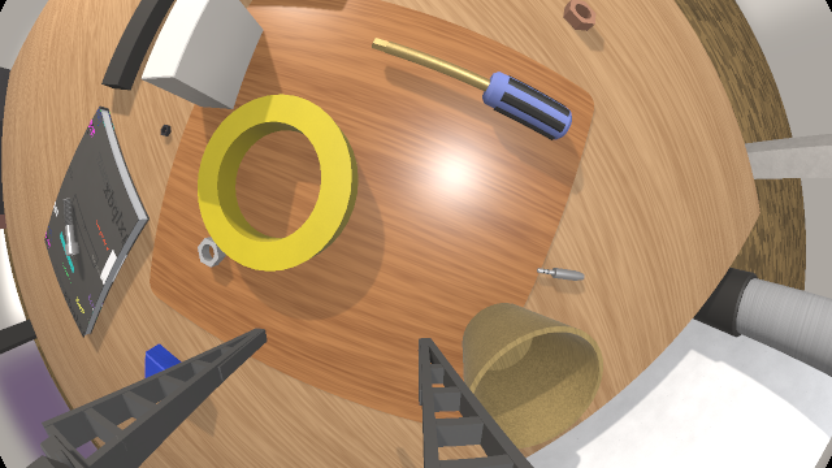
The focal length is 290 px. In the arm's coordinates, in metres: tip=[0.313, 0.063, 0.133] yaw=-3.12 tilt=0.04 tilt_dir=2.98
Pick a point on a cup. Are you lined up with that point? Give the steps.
Cup: at (531, 371)
Going straight down, the gripper lands at: (362, 290)
Offset right in the image ≈ 0.119 m
Offset up in the image ≈ -0.060 m
Image right, in the arm's axes = (cos(yaw), sin(yaw)) = (cos(-3.12), sin(-3.12)) = (-1.000, -0.022)
Image up, in the arm's axes = (-sin(yaw), cos(yaw)) = (0.022, -1.000)
Move = offset right × image right + offset up × image up = 0.119 × (-1.000, -0.022) + (-0.060) × (0.022, -1.000) = (-0.120, 0.057) m
New position = tip + move = (0.313, 0.063) + (-0.120, 0.057) = (0.193, 0.120) m
Distance to move = √((-0.120)² + 0.057²) = 0.133 m
Lined up (within 0.02 m)? 0.133 ≥ 0.02, so no
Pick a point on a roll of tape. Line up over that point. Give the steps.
Roll of tape: at (228, 164)
Going straight down, the gripper lands at: (362, 290)
Offset right in the image ≈ -0.093 m
Offset up in the image ≈ 0.089 m
Image right, in the arm's axes = (cos(yaw), sin(yaw)) = (cos(-3.12), sin(-3.12)) = (-1.000, -0.022)
Image up, in the arm's axes = (-sin(yaw), cos(yaw)) = (0.022, -1.000)
Move = offset right × image right + offset up × image up = -0.093 × (-1.000, -0.022) + 0.089 × (0.022, -1.000) = (0.095, -0.087) m
New position = tip + move = (0.313, 0.063) + (0.095, -0.087) = (0.408, -0.024) m
Distance to move = √(0.095² + (-0.087)²) = 0.129 m
Lined up before the move (within 0.02 m)? 0.129 ≥ 0.02, so no
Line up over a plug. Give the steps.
Plug: at (563, 273)
Going straight down, the gripper lands at: (362, 290)
Offset right in the image ≈ 0.143 m
Offset up in the image ≈ 0.010 m
Image right, in the arm's axes = (cos(yaw), sin(yaw)) = (cos(-3.12), sin(-3.12)) = (-1.000, -0.022)
Image up, in the arm's axes = (-sin(yaw), cos(yaw)) = (0.022, -1.000)
Move = offset right × image right + offset up × image up = 0.143 × (-1.000, -0.022) + 0.010 × (0.022, -1.000) = (-0.143, -0.013) m
New position = tip + move = (0.313, 0.063) + (-0.143, -0.013) = (0.170, 0.050) m
Distance to move = √((-0.143)² + (-0.013)²) = 0.144 m
Lined up before the move (within 0.02 m)? 0.144 ≥ 0.02, so no
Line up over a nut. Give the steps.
Nut: at (207, 254)
Going straight down, the gripper lands at: (362, 290)
Offset right in the image ≈ -0.123 m
Offset up in the image ≈ 0.025 m
Image right, in the arm's axes = (cos(yaw), sin(yaw)) = (cos(-3.12), sin(-3.12)) = (-1.000, -0.022)
Image up, in the arm's axes = (-sin(yaw), cos(yaw)) = (0.022, -1.000)
Move = offset right × image right + offset up × image up = -0.123 × (-1.000, -0.022) + 0.025 × (0.022, -1.000) = (0.124, -0.022) m
New position = tip + move = (0.313, 0.063) + (0.124, -0.022) = (0.437, 0.041) m
Distance to move = √(0.124² + (-0.022)²) = 0.126 m
Lined up before the move (within 0.02 m)? 0.126 ≥ 0.02, so no
